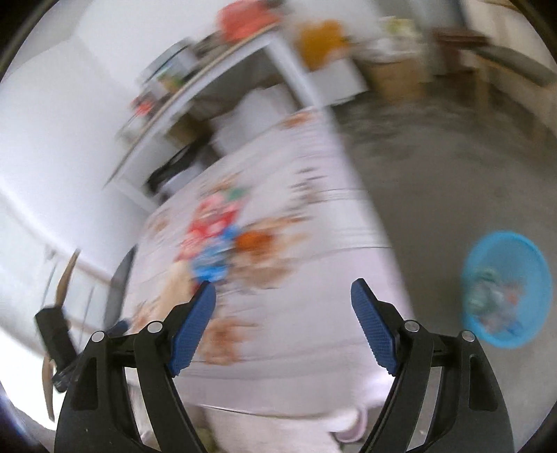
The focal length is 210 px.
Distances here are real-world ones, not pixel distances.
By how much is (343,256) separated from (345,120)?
1242mm

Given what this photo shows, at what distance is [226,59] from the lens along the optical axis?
20.18 inches

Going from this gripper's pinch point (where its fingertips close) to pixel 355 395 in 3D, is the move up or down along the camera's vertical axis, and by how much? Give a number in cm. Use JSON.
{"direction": "down", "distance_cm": 10.2}

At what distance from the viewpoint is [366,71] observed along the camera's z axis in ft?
3.46

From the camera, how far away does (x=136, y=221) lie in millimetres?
1470

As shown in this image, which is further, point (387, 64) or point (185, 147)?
point (185, 147)

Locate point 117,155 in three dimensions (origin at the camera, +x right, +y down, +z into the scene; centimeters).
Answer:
(-147.4, -65.2, 139.1)

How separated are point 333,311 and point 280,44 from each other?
2.369 ft

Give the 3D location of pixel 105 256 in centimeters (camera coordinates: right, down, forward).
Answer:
(-134.0, 20.6, 118.9)

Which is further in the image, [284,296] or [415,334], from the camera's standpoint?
[284,296]

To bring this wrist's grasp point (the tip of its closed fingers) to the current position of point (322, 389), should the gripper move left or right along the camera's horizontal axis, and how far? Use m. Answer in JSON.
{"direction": "right", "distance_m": 0.033}

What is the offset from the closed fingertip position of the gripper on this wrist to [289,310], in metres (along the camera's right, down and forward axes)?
(0.004, 0.048, 0.084)

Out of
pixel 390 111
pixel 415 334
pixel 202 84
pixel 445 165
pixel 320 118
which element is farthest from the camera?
pixel 390 111

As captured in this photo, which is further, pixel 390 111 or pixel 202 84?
pixel 390 111

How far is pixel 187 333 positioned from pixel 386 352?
7.8 cm

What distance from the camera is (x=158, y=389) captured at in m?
0.04

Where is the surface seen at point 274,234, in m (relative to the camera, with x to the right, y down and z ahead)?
(-0.013, 0.006, 0.286)

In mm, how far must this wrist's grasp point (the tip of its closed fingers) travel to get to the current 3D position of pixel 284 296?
104

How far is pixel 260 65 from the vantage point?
1.28 metres

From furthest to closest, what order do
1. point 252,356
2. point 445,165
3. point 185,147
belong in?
point 185,147
point 445,165
point 252,356

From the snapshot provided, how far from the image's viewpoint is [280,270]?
248mm

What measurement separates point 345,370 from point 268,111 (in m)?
1.31

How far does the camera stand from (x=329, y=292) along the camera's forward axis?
202mm

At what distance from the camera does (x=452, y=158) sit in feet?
2.17

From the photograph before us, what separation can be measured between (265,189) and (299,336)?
0.808 feet

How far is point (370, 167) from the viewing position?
886 mm

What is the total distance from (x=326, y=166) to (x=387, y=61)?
1096 millimetres
